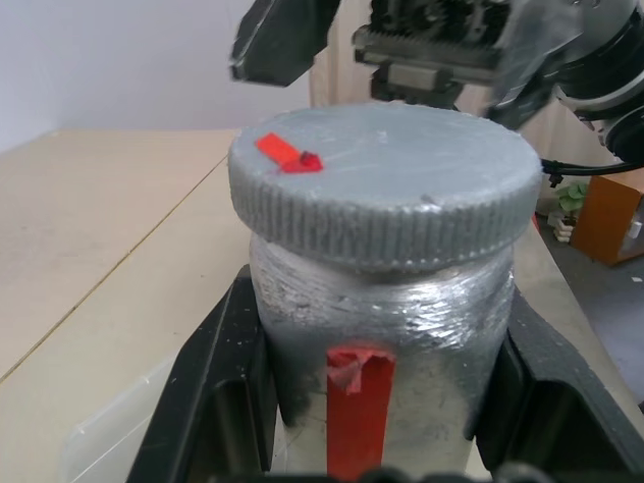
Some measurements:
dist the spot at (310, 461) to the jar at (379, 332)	3.6 centimeters.
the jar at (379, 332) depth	5.6 centimeters.
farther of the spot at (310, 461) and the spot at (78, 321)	The spot at (78, 321).
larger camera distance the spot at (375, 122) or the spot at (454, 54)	The spot at (454, 54).
